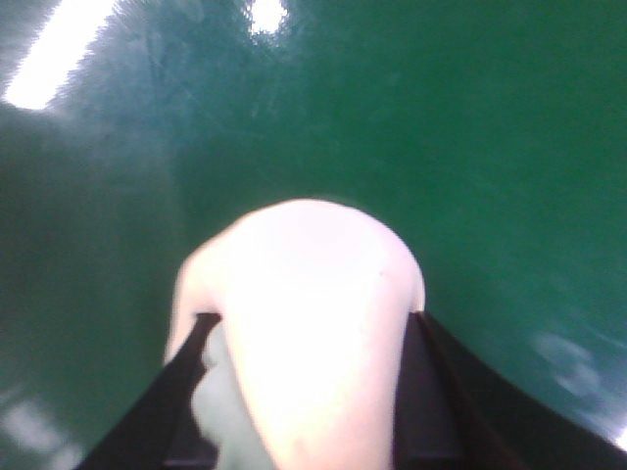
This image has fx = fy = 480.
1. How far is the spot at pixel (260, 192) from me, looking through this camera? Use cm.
approx. 15.7 centimeters
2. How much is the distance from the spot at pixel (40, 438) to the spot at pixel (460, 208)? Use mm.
approx. 164 millimeters
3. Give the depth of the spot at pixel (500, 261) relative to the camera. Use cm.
approx. 15.5 centimeters
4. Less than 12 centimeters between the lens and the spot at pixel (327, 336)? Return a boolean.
true
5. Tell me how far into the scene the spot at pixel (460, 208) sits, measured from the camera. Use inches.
approx. 6.1 inches
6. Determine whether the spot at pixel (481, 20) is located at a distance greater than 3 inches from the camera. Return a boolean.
true
